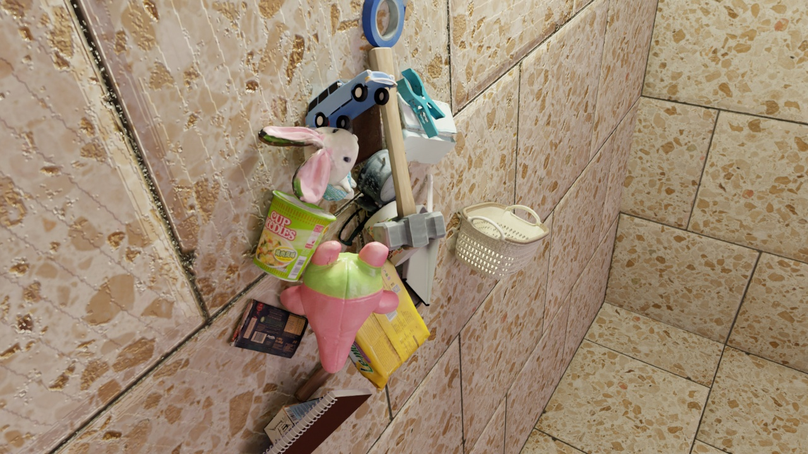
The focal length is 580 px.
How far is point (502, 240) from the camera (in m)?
1.359
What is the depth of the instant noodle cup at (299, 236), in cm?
83.3
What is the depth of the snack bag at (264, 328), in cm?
91.4
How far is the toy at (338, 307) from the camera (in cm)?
92.1
